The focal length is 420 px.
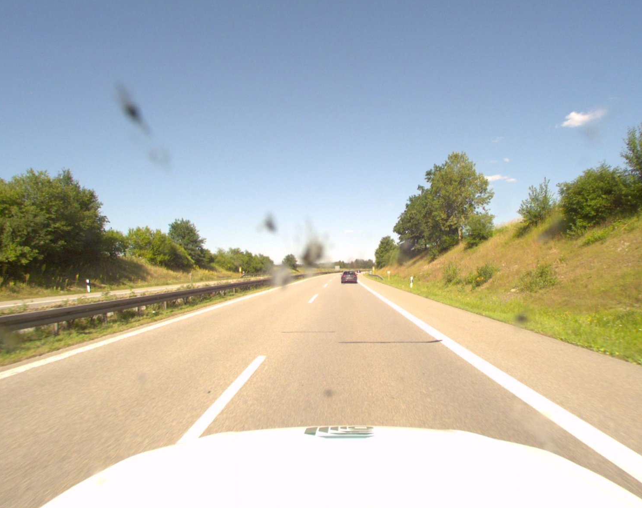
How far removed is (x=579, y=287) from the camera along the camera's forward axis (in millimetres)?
16251

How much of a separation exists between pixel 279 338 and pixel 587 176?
20.9m

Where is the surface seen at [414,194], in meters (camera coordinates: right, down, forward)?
(17.34, -10.71, 77.38)

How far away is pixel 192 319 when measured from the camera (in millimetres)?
12738

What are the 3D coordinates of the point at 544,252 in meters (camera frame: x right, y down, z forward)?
(13.16, -0.08, 24.31)

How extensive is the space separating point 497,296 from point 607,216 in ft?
25.9

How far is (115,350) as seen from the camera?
800cm

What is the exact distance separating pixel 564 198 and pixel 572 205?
0.60m

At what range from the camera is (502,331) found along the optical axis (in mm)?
9746

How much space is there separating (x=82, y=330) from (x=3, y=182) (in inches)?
1281

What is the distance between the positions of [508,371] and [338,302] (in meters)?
12.8

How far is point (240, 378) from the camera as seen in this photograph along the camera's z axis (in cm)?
602

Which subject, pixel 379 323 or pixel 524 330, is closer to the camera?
pixel 524 330

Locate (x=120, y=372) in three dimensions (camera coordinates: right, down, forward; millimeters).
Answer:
(-2956, 1730, 6268)

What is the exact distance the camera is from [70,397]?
5031 mm

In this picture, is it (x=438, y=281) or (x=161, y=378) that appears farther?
(x=438, y=281)

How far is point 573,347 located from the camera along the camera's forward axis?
25.5 feet

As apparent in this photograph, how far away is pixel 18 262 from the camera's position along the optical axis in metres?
32.3

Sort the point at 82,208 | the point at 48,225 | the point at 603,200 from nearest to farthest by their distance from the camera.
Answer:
1. the point at 603,200
2. the point at 48,225
3. the point at 82,208

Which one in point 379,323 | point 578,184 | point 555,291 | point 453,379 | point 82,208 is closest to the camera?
point 453,379

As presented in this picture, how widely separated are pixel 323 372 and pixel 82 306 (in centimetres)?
683

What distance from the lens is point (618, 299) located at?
526 inches

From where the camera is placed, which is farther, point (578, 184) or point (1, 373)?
point (578, 184)
